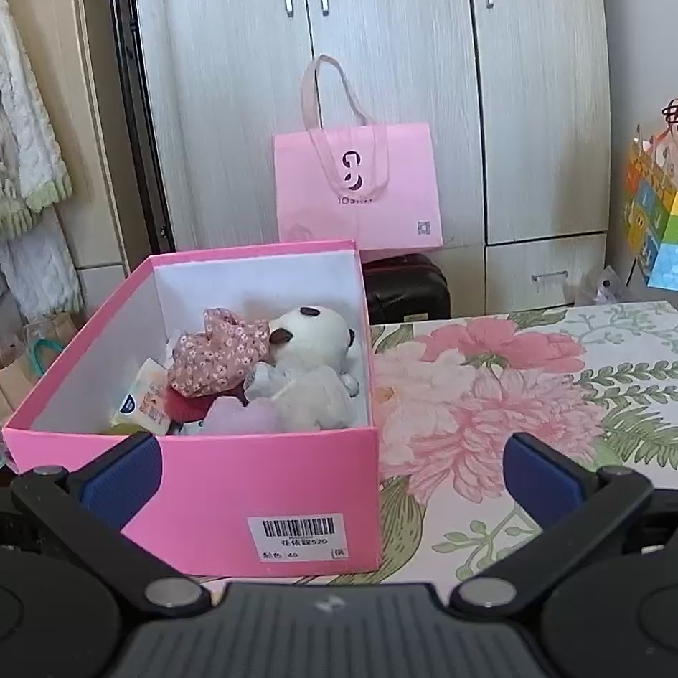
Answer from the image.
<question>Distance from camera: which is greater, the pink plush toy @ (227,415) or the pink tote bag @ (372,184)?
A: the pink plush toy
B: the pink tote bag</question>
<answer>B</answer>
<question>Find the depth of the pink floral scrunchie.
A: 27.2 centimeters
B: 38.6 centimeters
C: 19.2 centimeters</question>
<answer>B</answer>
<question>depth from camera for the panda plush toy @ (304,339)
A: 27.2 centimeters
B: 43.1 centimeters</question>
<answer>B</answer>
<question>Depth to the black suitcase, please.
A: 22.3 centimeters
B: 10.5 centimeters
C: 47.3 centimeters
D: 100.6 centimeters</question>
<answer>D</answer>
